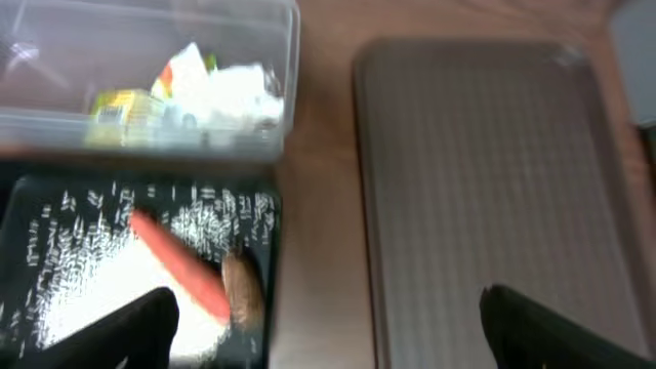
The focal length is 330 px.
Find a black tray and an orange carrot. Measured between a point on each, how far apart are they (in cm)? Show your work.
Black tray: at (21, 221), depth: about 31.1 cm
Orange carrot: at (180, 260), depth: about 29.7 cm
Difference across the image: about 16.1 cm
Depth difference = 31.1 - 29.7 = 1.4 cm
Straight-line distance = sqrt(difference across the image^2 + depth difference^2) = sqrt(16.1^2 + 1.4^2) = 16.2 cm
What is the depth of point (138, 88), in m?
0.35
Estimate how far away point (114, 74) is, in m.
0.35
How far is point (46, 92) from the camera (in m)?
0.34
